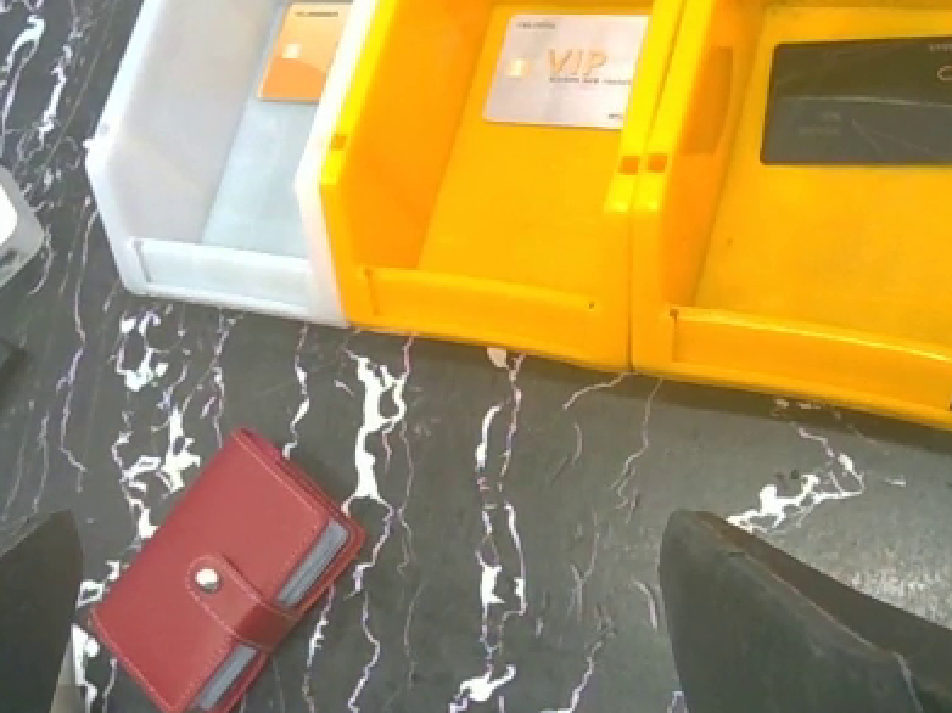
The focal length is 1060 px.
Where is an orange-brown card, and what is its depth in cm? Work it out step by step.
Location: (312, 30)
Opposite edges: (285, 101), (320, 3)
Size in the image = sqrt((320 - 285)^2 + (101 - 3)^2) = 104 px
Actual size: about 5.3 cm
Depth = focal length * actual size / size in the image = 1060 * 5.3 / 104 = 54.0 cm
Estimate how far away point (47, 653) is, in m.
0.136
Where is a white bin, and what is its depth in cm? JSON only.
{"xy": [203, 156], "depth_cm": 50.9}
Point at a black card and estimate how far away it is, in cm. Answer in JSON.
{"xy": [877, 103], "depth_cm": 39.9}
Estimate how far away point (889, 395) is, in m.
0.339
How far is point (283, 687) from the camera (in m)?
0.436
